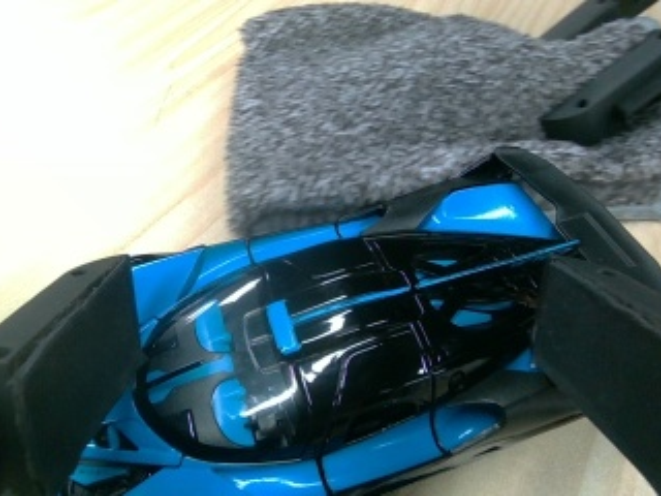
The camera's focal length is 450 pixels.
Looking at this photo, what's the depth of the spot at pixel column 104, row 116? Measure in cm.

about 16.8 centimetres

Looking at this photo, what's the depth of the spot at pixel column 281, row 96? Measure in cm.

about 14.3 centimetres

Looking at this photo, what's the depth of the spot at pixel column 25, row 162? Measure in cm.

about 15.0 centimetres

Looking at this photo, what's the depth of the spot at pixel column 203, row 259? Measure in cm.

about 10.8 centimetres

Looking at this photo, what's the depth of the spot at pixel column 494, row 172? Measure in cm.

about 12.8 centimetres

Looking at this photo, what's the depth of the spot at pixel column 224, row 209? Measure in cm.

about 14.8 centimetres

